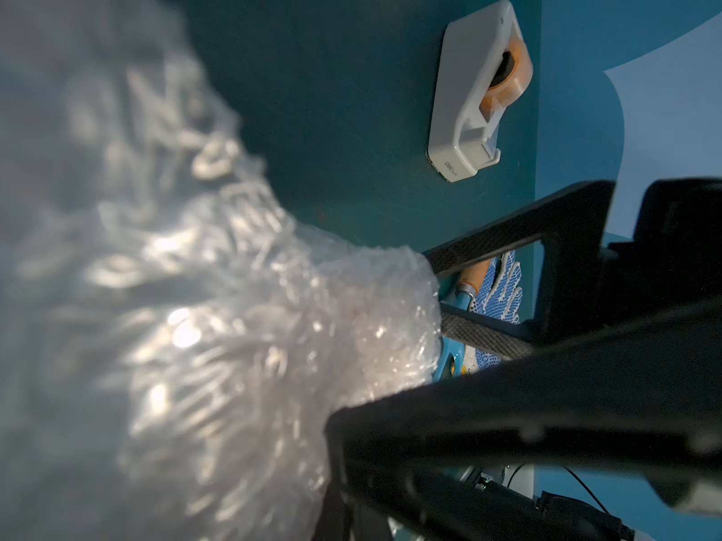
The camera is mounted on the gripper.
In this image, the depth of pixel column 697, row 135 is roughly 392 mm.
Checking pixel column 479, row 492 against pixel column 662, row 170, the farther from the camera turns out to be pixel column 662, row 170.
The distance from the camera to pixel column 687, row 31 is 378 mm.
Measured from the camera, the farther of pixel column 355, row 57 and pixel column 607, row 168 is pixel column 607, row 168.
